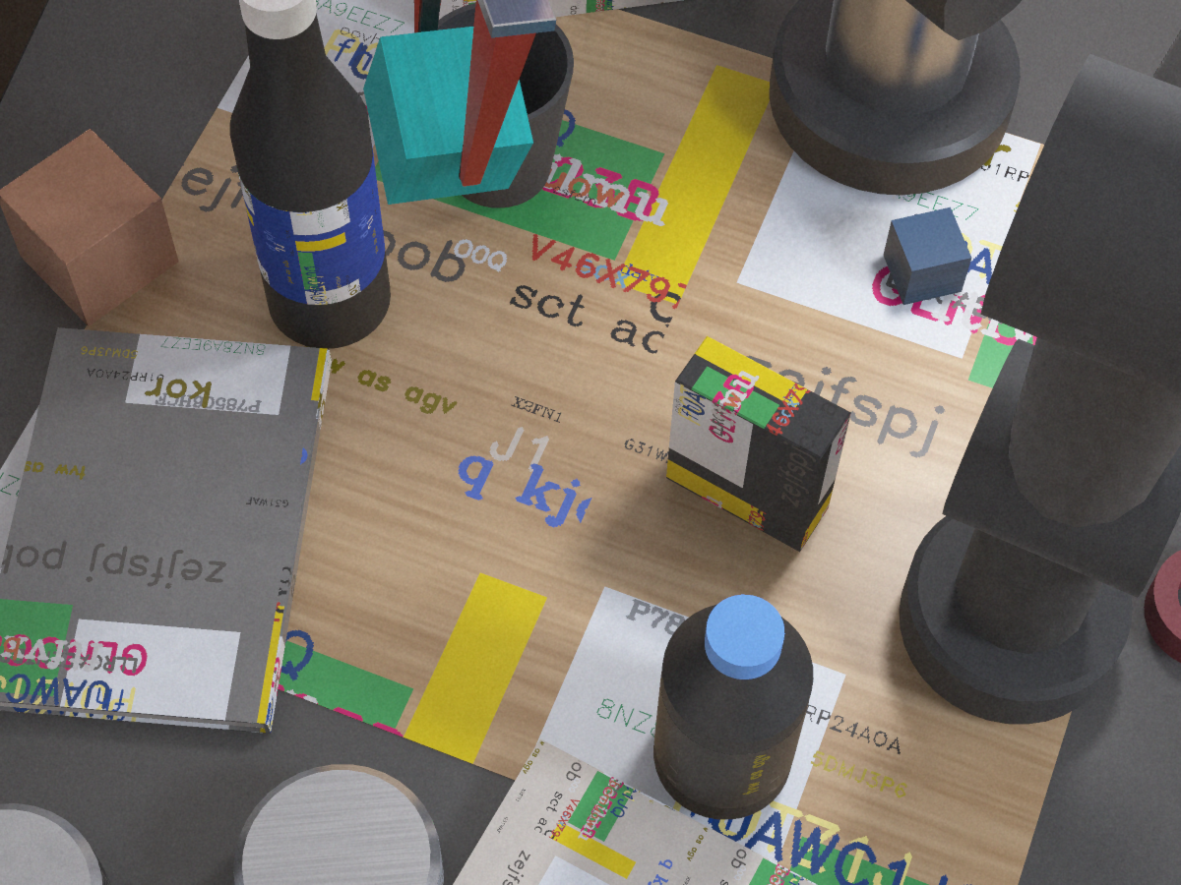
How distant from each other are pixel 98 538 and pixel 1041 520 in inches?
16.72

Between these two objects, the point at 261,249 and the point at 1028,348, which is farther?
the point at 261,249

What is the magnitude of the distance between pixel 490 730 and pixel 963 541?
225 mm

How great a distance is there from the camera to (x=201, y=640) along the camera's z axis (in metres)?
0.959

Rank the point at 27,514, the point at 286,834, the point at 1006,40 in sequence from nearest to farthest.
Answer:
the point at 286,834
the point at 27,514
the point at 1006,40

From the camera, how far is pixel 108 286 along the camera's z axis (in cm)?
103.9

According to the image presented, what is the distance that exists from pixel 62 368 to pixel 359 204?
175mm

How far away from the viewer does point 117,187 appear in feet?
3.355

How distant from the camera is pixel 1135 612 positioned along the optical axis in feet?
3.233

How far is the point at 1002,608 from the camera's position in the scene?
909mm

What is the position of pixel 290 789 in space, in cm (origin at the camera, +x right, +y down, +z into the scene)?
(-12.5, 14.4, 90.4)

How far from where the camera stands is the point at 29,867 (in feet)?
2.908

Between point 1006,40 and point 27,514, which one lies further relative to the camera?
point 1006,40

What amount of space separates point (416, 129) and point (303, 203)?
0.526ft

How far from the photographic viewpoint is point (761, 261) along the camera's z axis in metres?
1.073

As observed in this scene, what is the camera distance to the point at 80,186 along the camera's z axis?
40.26 inches

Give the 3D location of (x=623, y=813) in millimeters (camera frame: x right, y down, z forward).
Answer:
(14, 158, 924)

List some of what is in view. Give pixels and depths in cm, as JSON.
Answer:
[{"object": "box", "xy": [755, 442], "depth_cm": 93.8}, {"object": "block", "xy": [89, 226], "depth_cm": 101.2}]
